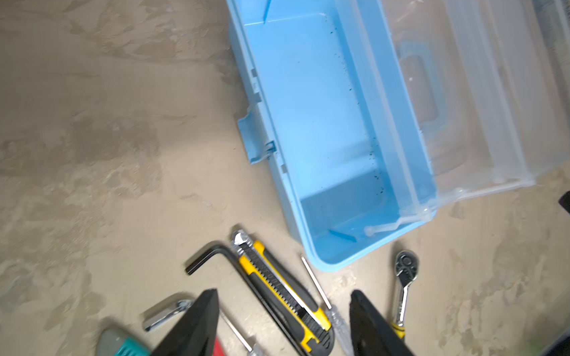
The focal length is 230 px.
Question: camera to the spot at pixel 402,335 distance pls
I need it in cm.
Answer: Close to 28.5 centimetres.

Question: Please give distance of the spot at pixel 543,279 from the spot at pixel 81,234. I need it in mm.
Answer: Around 650 millimetres.

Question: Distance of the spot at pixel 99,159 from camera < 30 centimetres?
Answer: yes

